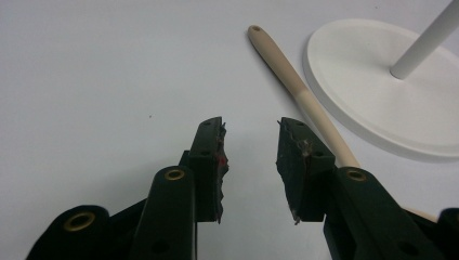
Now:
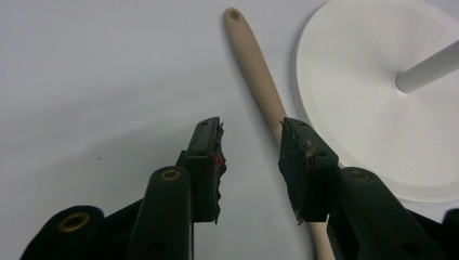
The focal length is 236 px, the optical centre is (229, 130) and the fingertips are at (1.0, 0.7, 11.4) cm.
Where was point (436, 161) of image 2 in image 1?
[440, 128]
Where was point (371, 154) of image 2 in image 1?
[383, 123]
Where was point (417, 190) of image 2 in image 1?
[427, 146]
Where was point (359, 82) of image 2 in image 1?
[361, 71]
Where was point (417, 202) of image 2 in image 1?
[427, 154]
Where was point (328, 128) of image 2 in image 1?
[344, 101]
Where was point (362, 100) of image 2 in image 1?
[365, 83]
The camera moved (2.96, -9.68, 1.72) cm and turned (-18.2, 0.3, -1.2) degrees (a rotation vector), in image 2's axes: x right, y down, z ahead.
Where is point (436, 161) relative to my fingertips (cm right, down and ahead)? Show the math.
In image 1: (440, 128)
Lens distortion: small
Without the rotation = (440, 128) rotated by (18.2, -0.3, 1.2) degrees = (450, 55)
Disparity in y = 55 - 161 = -106 px
Pixels from centre = 55 - 130 = -75 px
Depth = (focal length * move down - pixels from centre * move ahead) / disparity = (236 * (-9.68) - (-75) * 1.72) / (-106) = (-2284.48 - (-129)) / (-106) = -2155.48 / (-106) = 20.3 cm
Right of the camera ~ 18.0 cm
Down from the camera ~ 2.8 cm
From the fingertips = (right, down, depth) - fingertips = (18.0, 2.8, 20.3) - (1.0, 0.7, 11.4) = (17.0, 2.1, 8.9) cm
Between the fingers? no
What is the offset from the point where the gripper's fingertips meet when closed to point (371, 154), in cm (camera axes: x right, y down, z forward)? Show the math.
In image 1: (383, 123)
Lens distortion: small
Without the rotation = (383, 123) rotated by (18.2, -0.3, 1.2) degrees = (391, 48)
Disparity in y = 48 - 154 = -106 px
Pixels from centre = 48 - 130 = -82 px
Depth = (focal length * move down - pixels from centre * move ahead) / disparity = (236 * (-9.68) - (-82) * 1.72) / (-106) = (-2284.48 - (-141.04)) / (-106) = -2143.44 / (-106) = 20.2 cm
Right of the camera ~ 12.3 cm
Down from the camera ~ 2.1 cm
From the fingertips = (right, down, depth) - fingertips = (12.3, 2.1, 20.2) - (1.0, 0.7, 11.4) = (11.3, 1.4, 8.8) cm
Between the fingers? no
